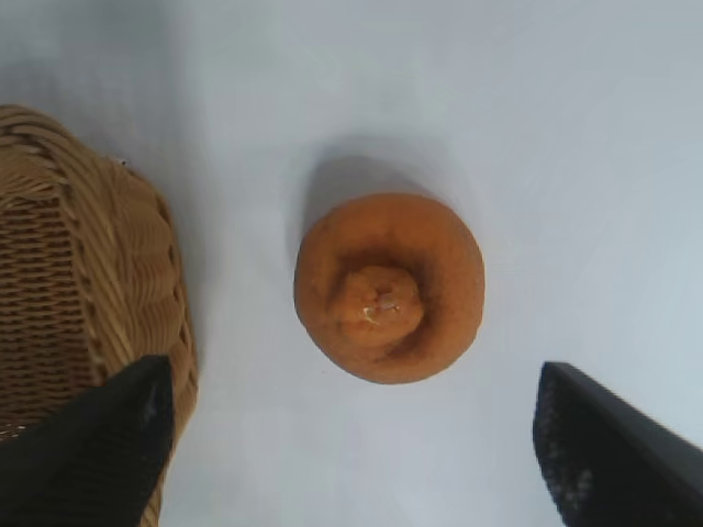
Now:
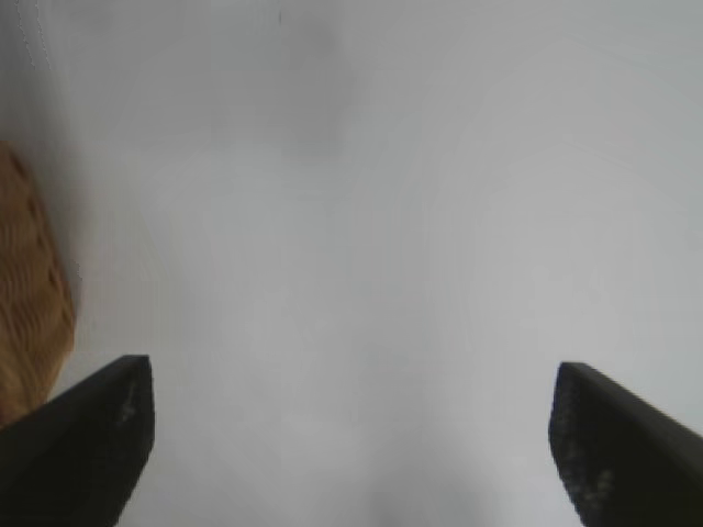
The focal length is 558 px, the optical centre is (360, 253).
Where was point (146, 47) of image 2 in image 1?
[299, 117]
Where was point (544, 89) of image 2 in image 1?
out of view
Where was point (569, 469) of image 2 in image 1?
on the gripper
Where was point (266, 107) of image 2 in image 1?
[417, 178]
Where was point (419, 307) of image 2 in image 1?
hidden
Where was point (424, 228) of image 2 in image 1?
[588, 317]
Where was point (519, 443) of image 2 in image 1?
out of view
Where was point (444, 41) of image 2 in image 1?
[625, 111]
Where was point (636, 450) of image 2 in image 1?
on the gripper
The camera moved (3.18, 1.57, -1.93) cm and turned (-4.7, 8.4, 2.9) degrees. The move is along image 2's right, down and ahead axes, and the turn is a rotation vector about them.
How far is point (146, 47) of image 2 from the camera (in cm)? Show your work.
Match in image 1: (299, 117)
Lens distortion: small
Without the rotation = (299, 117) rotated by (4.7, -8.4, -2.9) degrees = (203, 68)
Shift in x = 203 - 146 = 57 px
Pixels from centre = 203 - 360 = -157 px
Depth = (focal length · move right - pixels from centre · move ahead) / shift = (558 · 3.18 - (-157) · (-1.93)) / 57 = (1774.44 - 303.01) / 57 = 1471.43 / 57 = 25.8 cm
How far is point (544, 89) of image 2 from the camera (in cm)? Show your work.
Match in image 1: out of view, so can't triangulate
Depth ≈ 26.4 cm
